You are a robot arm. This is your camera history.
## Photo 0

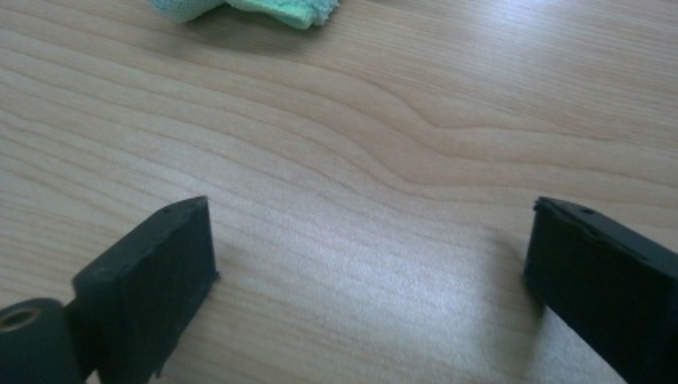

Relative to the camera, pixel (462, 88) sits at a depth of 5.1 inches.
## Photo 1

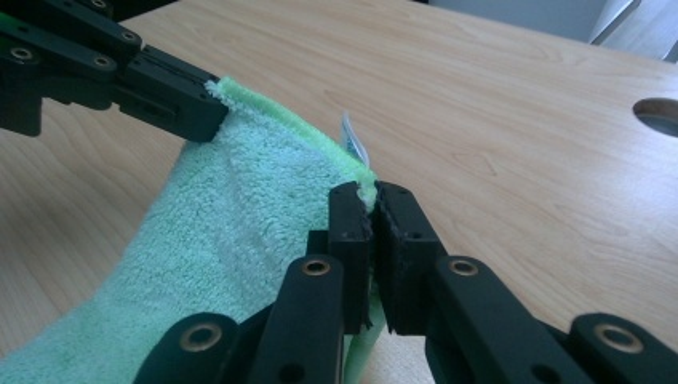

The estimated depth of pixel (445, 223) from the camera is 7.9 inches.
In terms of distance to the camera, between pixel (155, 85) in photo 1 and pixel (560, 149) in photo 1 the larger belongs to pixel (560, 149) in photo 1.
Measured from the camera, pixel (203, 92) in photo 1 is 5.7 inches away.
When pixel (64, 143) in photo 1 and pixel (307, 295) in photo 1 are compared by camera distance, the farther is pixel (64, 143) in photo 1.
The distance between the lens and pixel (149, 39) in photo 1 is 15.7 inches.
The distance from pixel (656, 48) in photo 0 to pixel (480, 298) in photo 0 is 5.1 inches.
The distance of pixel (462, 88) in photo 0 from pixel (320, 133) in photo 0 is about 2.2 inches.
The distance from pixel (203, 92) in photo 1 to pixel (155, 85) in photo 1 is 0.7 inches.
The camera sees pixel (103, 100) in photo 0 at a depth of 5.0 inches.
